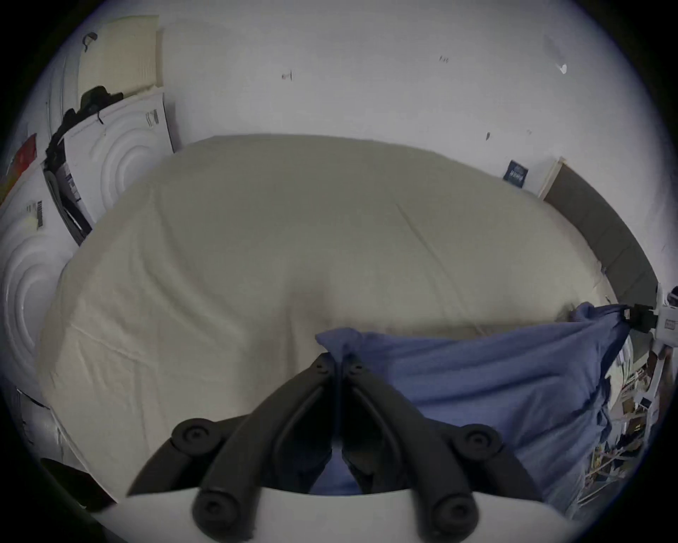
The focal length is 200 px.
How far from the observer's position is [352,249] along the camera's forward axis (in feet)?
0.886

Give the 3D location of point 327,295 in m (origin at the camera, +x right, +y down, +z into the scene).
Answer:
(-0.013, 0.025, 0.222)

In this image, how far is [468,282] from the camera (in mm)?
254

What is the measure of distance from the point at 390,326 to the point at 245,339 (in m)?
0.151

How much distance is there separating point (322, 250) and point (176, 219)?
290 mm

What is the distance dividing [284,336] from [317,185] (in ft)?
1.003

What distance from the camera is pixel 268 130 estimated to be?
2.455 ft

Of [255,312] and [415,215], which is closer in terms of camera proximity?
[255,312]

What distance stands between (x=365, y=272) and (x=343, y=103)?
832 millimetres

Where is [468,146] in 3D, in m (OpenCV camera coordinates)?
(0.643, -0.630, 0.734)

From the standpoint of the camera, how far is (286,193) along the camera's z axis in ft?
1.143

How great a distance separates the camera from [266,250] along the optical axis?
25.4 cm

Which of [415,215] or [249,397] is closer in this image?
[249,397]

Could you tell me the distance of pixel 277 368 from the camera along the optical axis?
0.550 ft

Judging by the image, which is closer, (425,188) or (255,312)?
(255,312)

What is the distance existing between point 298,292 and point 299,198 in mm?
197

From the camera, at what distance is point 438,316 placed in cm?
21.7

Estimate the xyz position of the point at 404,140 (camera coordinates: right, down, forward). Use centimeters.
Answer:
(30.0, -61.1, 76.7)

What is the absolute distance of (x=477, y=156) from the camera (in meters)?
0.763

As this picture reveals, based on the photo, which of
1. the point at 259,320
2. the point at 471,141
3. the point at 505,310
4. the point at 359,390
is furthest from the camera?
the point at 471,141

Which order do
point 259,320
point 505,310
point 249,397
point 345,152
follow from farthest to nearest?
point 345,152, point 505,310, point 259,320, point 249,397

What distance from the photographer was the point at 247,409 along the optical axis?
5.50 inches

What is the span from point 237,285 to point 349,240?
0.526ft
